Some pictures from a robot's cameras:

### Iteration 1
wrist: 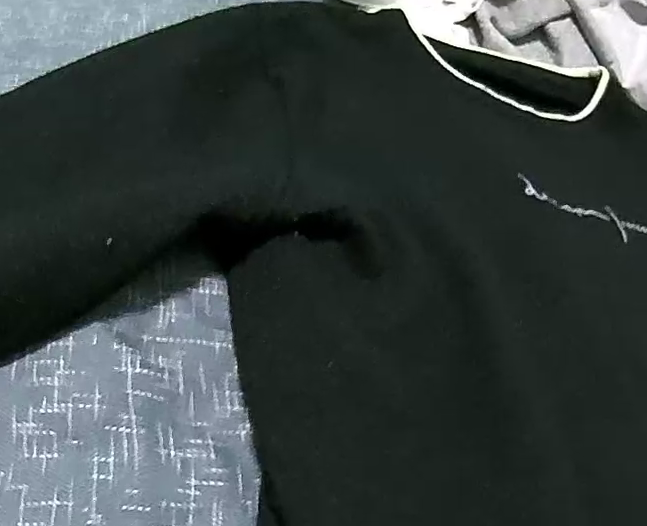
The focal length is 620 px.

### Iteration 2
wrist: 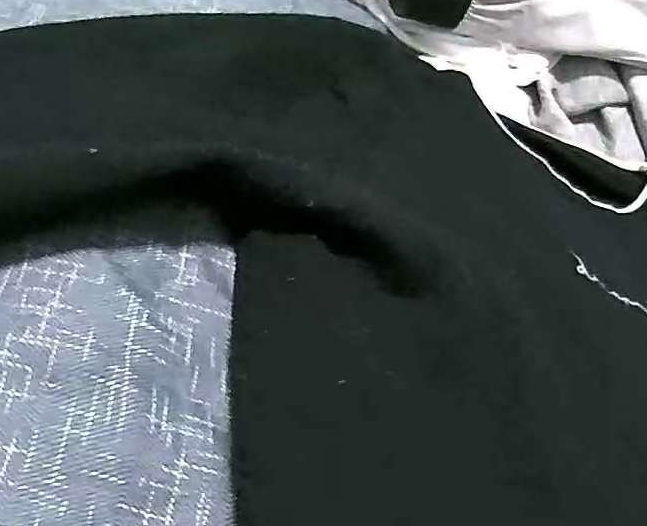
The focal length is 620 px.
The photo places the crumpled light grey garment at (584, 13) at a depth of 17.3 inches.
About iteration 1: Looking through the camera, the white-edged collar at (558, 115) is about 16.9 inches away.
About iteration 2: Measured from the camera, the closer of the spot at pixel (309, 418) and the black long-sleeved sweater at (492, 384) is the spot at pixel (309, 418).
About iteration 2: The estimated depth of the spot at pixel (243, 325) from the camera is 7.4 inches.
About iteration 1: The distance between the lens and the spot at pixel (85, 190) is 8.6 inches.
